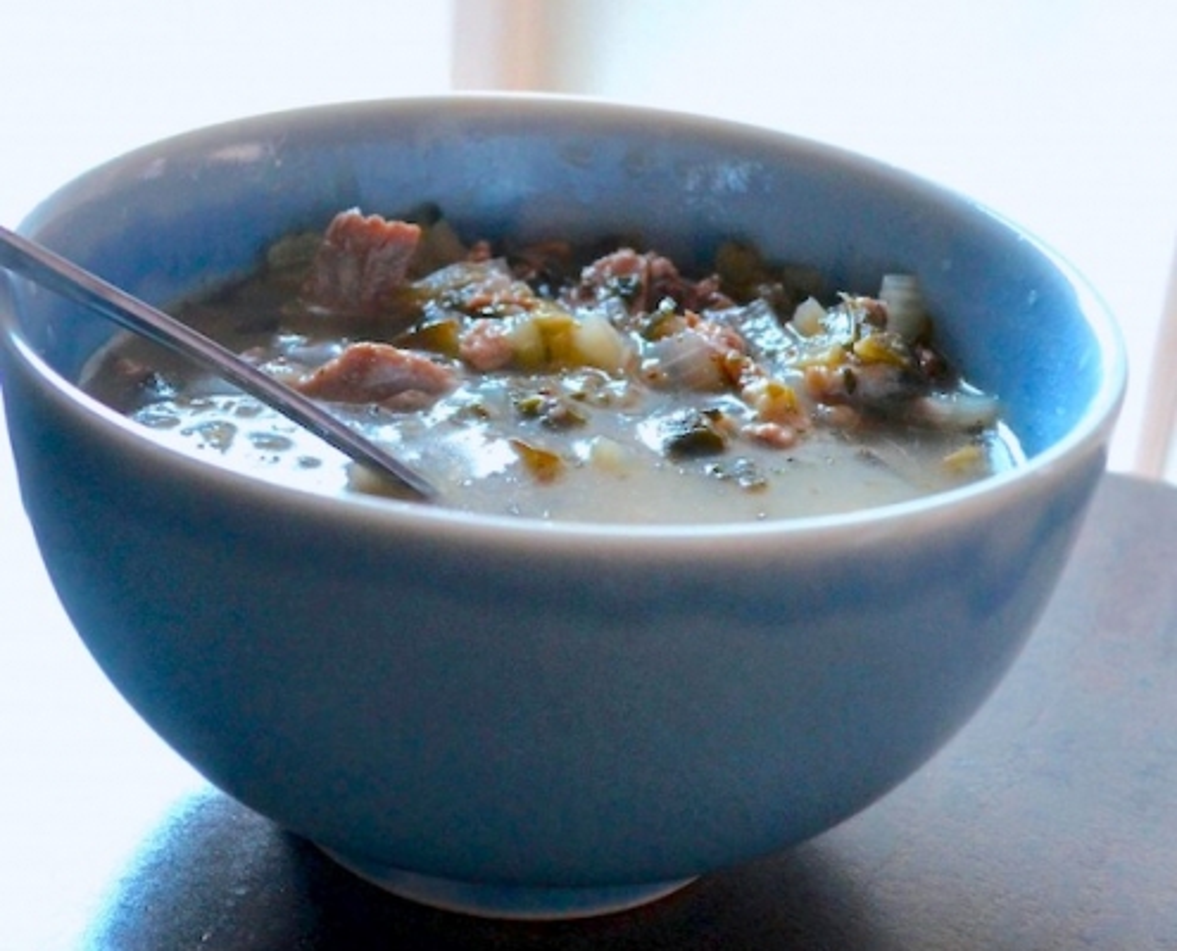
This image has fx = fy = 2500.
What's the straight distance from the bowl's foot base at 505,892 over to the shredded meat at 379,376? ~9.0 centimetres
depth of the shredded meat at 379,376 ~39.6 centimetres
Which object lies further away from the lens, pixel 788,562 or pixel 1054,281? Pixel 1054,281
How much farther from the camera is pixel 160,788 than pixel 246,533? ~7.4 centimetres
